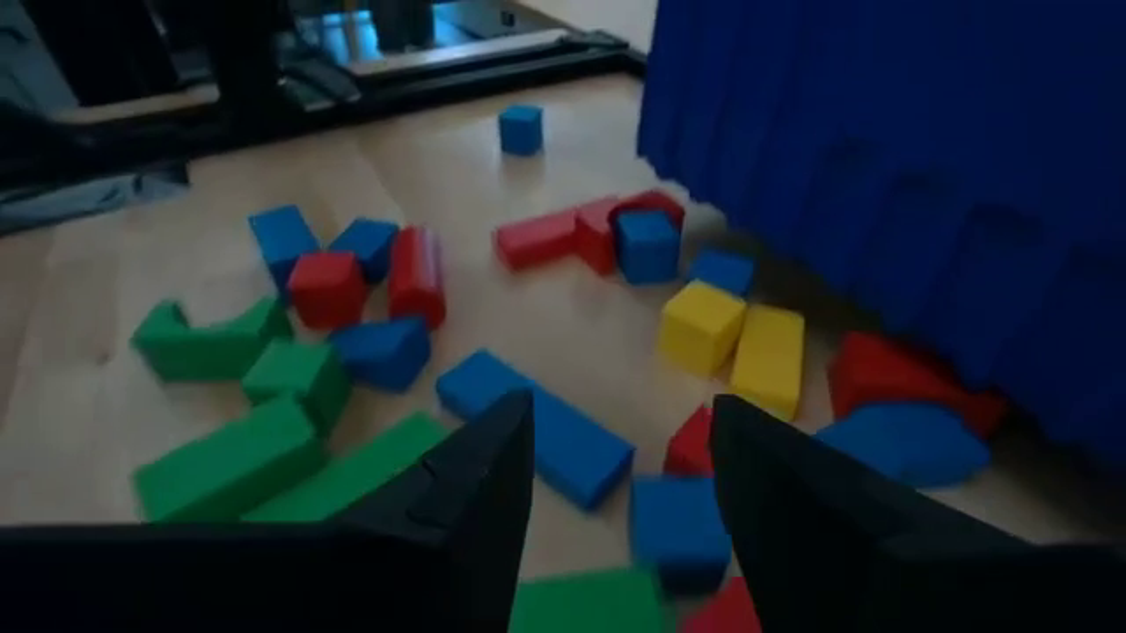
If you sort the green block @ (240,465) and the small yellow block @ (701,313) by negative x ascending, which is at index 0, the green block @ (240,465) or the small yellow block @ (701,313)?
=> The small yellow block
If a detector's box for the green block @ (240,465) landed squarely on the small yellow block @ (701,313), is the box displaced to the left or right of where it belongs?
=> Right
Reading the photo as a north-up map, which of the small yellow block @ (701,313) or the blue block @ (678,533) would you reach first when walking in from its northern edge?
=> The small yellow block
